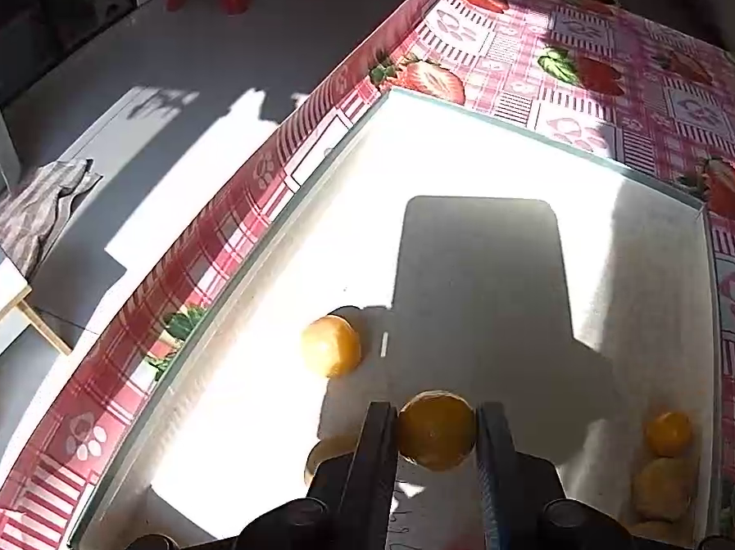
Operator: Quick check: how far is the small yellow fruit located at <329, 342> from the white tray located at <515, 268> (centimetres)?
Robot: They're about 11 cm apart.
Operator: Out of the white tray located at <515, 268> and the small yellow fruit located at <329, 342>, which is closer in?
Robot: The small yellow fruit is nearer.
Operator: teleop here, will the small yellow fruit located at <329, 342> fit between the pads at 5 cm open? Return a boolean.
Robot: true
